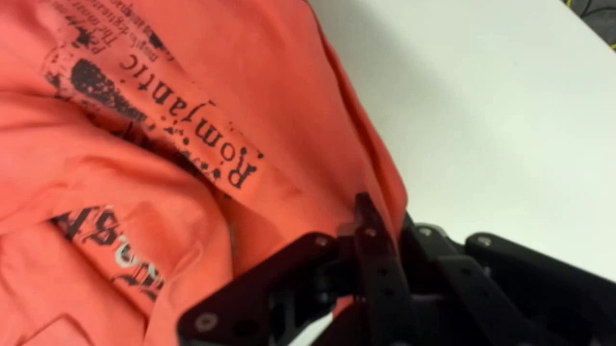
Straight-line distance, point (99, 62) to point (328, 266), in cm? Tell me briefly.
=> The real-world distance between point (99, 62) and point (328, 266) is approximately 19.1 centimeters.
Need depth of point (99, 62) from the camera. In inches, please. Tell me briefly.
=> Point (99, 62) lies at roughly 8.4 inches from the camera.
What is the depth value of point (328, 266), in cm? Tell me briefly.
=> The camera is separated from point (328, 266) by 11.8 centimeters.
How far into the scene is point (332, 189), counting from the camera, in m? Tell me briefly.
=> The camera sees point (332, 189) at a depth of 0.166 meters.
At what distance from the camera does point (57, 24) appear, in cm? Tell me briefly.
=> From where the picture was taken, point (57, 24) is about 20.8 centimeters away.
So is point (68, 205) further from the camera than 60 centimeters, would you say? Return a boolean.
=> False
